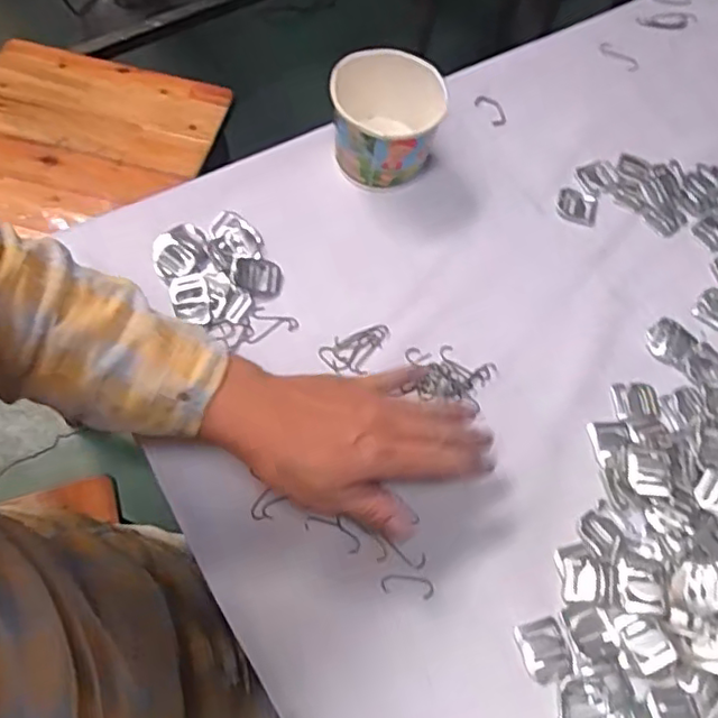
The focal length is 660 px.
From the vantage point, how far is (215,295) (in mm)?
502

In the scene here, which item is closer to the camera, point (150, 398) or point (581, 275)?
point (150, 398)

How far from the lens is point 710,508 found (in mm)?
447

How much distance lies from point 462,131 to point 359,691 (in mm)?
470

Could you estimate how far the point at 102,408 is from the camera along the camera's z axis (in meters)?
0.36

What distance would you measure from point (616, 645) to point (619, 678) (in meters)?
0.02

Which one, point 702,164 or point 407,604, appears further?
point 702,164

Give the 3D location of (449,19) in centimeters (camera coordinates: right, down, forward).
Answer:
(19.4, -72.7, 140.4)

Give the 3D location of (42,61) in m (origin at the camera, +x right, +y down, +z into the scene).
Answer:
(-0.398, -0.374, 0.823)

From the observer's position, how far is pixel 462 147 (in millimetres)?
595

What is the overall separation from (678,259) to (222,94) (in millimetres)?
565

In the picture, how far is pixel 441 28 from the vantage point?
1424 mm

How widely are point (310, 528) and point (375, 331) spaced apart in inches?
6.21

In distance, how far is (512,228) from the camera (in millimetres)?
561

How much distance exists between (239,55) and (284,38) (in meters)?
0.14

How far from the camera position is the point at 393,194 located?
1.855 ft

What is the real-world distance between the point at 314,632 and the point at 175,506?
0.392 feet

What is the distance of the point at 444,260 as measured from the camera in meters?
0.54

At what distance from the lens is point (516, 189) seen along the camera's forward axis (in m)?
0.58

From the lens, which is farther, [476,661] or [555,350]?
[555,350]

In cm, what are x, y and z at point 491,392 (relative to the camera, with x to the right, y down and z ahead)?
(10.0, 2.5, 49.4)

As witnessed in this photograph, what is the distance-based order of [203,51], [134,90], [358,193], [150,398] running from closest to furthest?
[150,398] < [358,193] < [134,90] < [203,51]

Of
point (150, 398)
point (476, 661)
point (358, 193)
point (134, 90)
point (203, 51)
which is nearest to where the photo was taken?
point (150, 398)
